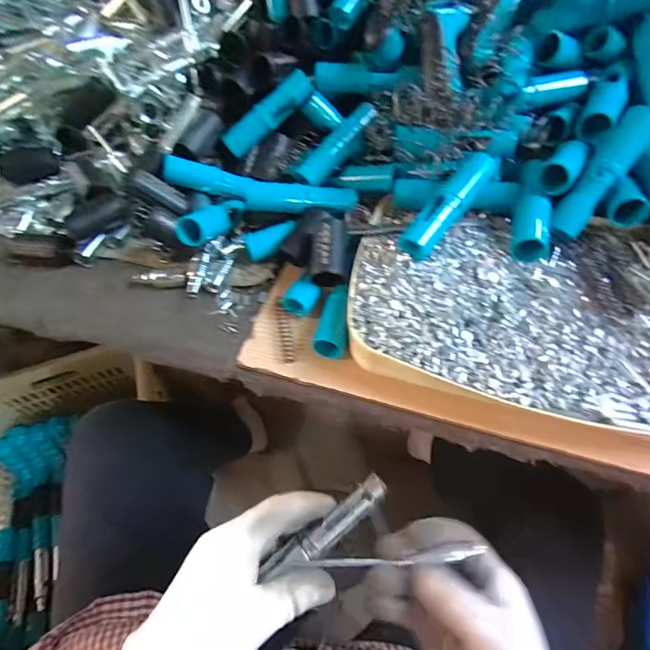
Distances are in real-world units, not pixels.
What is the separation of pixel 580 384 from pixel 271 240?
1.060 ft

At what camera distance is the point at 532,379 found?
319mm

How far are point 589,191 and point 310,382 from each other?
0.31 meters

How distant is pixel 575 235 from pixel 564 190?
0.04 metres

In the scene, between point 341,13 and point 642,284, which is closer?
point 642,284

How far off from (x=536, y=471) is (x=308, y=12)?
0.67 metres

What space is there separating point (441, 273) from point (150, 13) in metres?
0.55

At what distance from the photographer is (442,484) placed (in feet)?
2.17

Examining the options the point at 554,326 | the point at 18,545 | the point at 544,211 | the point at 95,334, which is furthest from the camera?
the point at 18,545

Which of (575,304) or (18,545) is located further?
(18,545)

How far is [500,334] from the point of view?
1.090 feet

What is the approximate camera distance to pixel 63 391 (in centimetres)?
82.0

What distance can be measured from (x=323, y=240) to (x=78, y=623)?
0.42m

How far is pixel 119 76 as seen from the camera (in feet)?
1.74

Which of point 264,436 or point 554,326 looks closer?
point 554,326

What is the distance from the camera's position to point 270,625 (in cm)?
24.6

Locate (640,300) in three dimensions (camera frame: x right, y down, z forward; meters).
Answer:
(0.270, -0.021, 0.349)

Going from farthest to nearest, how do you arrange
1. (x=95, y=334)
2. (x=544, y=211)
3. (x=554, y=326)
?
(x=95, y=334)
(x=544, y=211)
(x=554, y=326)

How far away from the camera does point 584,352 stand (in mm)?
330

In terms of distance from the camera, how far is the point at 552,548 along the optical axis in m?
0.55

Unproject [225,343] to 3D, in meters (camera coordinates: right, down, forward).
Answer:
(-0.101, 0.019, 0.411)

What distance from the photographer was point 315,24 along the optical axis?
49.4 centimetres

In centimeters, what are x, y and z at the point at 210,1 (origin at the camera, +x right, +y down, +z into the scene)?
(-15.3, -43.3, 54.5)
